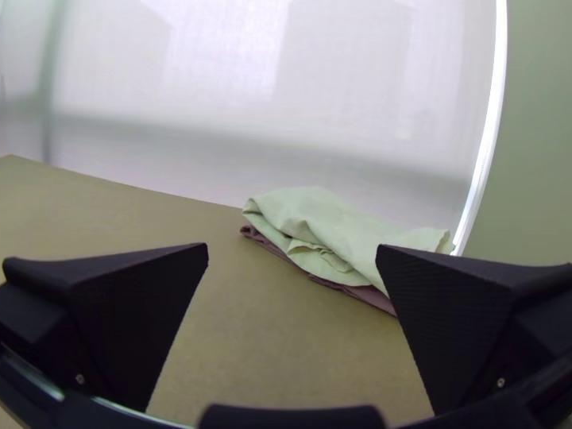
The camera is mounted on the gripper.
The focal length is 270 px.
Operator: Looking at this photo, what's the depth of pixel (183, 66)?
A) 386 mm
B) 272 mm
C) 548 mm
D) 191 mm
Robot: C
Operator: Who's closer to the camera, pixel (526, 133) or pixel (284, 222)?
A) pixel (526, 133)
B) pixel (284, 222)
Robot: B
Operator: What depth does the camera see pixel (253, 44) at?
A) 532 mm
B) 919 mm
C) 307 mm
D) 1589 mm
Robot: A
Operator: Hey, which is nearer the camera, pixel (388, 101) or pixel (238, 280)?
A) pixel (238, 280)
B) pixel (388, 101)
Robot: A
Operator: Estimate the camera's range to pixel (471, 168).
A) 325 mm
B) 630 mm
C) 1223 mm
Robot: B
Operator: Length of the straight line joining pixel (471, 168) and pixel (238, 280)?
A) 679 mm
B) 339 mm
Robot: A
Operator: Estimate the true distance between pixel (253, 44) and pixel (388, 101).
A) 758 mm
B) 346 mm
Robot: B
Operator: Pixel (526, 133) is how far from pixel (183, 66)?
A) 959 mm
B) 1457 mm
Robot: A
